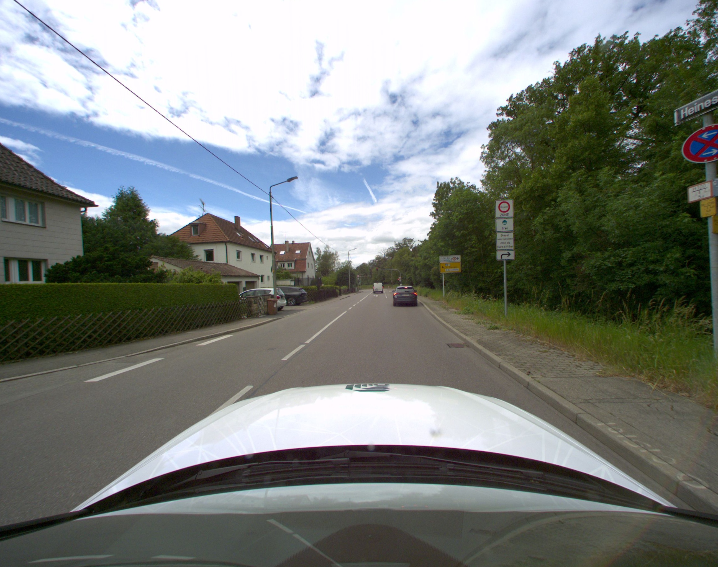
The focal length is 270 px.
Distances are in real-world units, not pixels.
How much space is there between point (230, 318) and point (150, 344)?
422 centimetres

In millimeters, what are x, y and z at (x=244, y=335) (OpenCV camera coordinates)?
(-4173, 1850, 9379)

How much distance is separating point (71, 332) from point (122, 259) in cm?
729

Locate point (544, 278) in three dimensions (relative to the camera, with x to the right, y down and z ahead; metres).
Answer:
(12.25, -0.22, 18.27)

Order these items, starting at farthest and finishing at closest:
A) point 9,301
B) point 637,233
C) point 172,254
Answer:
point 172,254
point 637,233
point 9,301

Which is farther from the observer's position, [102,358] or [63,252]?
[63,252]

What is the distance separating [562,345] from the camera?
5.59m

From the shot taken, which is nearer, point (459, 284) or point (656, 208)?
point (656, 208)

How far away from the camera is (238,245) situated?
31.5 metres

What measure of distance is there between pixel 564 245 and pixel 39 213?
95.9ft

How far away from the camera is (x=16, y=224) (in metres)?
12.5

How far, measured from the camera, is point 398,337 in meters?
8.17

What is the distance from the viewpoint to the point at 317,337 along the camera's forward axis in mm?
8410

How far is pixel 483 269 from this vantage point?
23.0 m

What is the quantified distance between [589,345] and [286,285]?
44085mm

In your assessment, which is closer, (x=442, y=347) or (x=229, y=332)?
(x=442, y=347)

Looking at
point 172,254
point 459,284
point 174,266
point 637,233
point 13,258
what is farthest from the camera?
point 459,284

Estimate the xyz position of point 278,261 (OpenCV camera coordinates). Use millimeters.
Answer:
(-19020, -4452, 60024)

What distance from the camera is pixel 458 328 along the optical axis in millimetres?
8827

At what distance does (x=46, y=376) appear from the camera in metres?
5.47

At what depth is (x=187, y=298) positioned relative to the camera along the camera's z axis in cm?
1059

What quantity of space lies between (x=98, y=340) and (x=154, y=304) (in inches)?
71.2

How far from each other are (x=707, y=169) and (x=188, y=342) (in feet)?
36.3
